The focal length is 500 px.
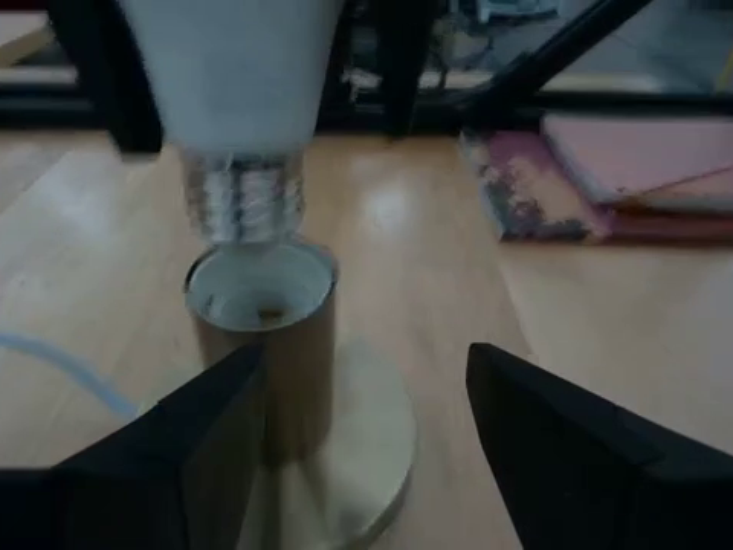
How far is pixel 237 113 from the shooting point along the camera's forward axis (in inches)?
3.34

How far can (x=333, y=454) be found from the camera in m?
0.159

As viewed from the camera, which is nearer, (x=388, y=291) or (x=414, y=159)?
(x=388, y=291)

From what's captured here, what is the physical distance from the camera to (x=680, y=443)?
0.067 m

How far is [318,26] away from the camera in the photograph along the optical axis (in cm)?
8.1

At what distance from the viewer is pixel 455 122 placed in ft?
1.323

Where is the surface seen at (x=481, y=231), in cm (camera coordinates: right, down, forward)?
(6.7, -2.6, 29.9)

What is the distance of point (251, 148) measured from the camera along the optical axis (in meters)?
0.089

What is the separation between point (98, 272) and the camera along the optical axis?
9.75 inches

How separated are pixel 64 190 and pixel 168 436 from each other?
31.9 cm

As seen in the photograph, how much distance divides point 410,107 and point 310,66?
2.0cm

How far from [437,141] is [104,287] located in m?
0.275

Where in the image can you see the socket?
(263, 329)

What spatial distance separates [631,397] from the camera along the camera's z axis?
0.673ft

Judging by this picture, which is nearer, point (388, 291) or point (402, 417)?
point (402, 417)

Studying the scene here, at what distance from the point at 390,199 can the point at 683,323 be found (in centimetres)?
17.2

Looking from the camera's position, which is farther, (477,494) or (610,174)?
(610,174)

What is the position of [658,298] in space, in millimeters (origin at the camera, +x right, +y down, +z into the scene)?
(144, 12, 257)
